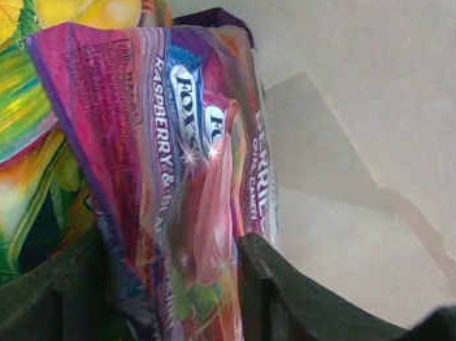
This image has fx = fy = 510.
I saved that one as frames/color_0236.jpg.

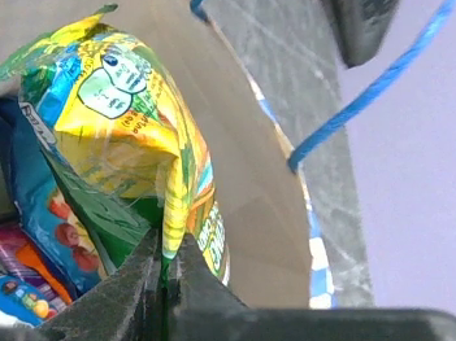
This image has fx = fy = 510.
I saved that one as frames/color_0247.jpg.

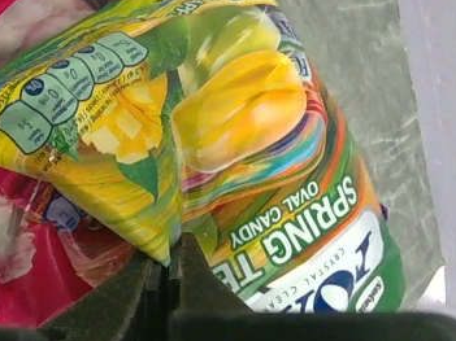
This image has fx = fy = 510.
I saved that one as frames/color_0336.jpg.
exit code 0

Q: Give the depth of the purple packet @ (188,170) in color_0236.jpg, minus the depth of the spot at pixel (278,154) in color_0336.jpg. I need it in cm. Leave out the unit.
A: -2.7
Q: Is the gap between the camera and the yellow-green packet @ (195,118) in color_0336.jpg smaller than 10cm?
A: No.
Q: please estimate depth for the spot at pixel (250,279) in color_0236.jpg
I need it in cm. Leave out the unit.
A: 11.6
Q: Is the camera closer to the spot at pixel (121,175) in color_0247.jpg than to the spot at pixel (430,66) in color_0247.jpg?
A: Yes.
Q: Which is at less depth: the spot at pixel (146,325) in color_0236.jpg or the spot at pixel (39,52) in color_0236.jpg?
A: spot at pixel (39,52) in color_0236.jpg
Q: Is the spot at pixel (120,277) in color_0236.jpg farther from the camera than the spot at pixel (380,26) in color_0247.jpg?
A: No.
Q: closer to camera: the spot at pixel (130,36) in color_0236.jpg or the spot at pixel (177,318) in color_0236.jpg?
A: spot at pixel (130,36) in color_0236.jpg
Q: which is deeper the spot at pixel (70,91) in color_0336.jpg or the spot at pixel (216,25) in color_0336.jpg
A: spot at pixel (216,25) in color_0336.jpg
